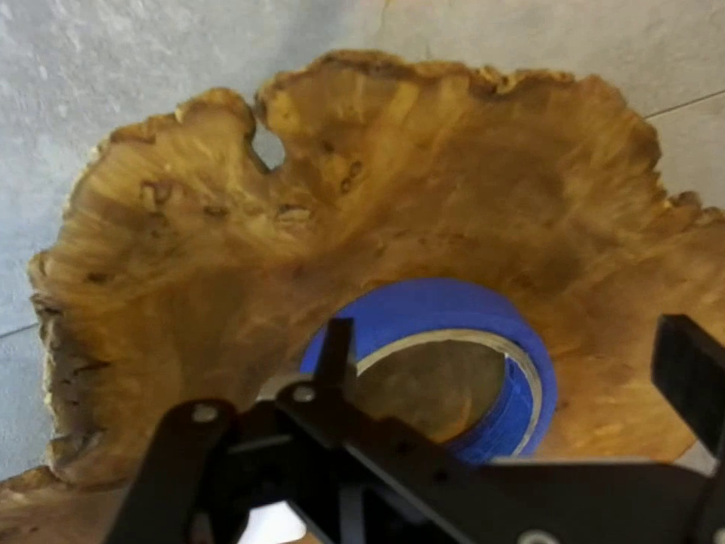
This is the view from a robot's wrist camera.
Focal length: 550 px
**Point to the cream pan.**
This photo doesn't show any cream pan.

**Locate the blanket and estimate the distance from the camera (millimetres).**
I don't see the blanket anywhere in the frame.

